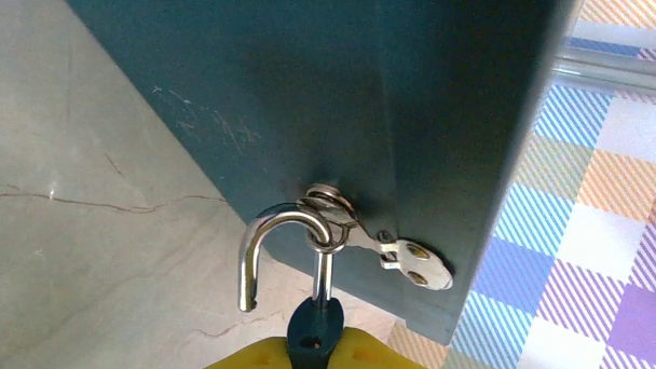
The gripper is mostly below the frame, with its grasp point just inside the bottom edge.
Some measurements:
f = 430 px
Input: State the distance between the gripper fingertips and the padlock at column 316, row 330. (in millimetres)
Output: The padlock at column 316, row 330 is 11 millimetres away.
